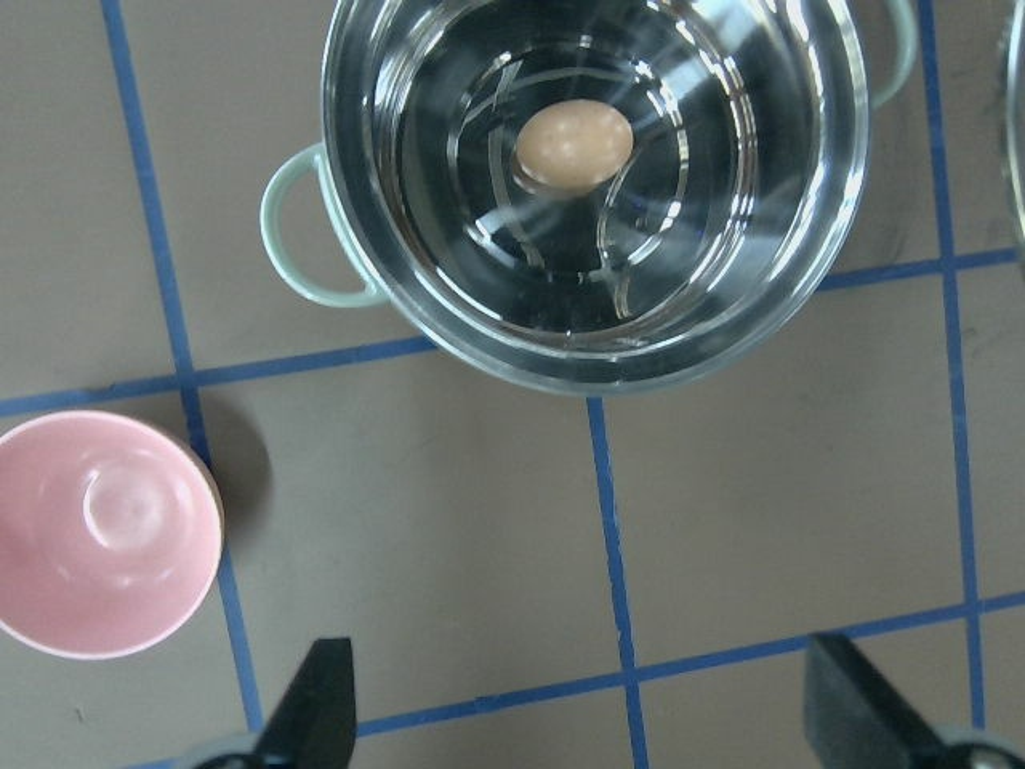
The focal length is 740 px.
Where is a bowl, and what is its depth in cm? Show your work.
Position in the image: (112, 521)
Edge pixels: (111, 414), (111, 657)
Apparent size = 657 − 414 = 243 px
True size ≈ 13.1 cm
Depth = focal length × true size / apparent size = 740 × 13.1 / 243 = 39.9 cm
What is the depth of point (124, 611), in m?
0.417
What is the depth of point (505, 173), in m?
0.402
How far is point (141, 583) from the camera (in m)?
0.430
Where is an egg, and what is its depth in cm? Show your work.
Position in the image: (574, 144)
Edge pixels: (526, 173), (622, 116)
Apparent size = √((622 − 526)² + (173 − 116)²) = 112 px
True size ≈ 5.6 cm
Depth = focal length × true size / apparent size = 740 × 5.6 / 112 = 37.0 cm
